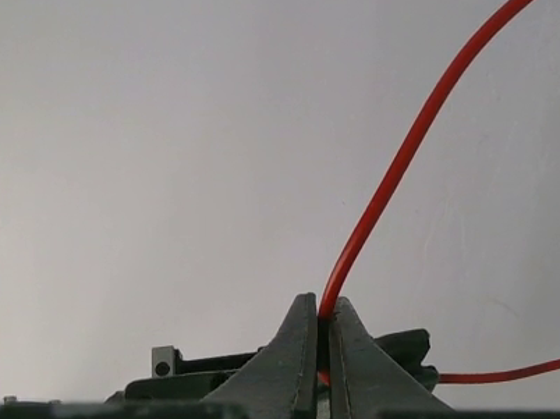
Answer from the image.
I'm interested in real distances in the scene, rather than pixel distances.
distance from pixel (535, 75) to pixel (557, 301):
29.6 cm
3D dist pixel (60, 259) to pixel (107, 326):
11.0 cm
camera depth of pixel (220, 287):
73.5 cm
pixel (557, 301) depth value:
69.2 cm
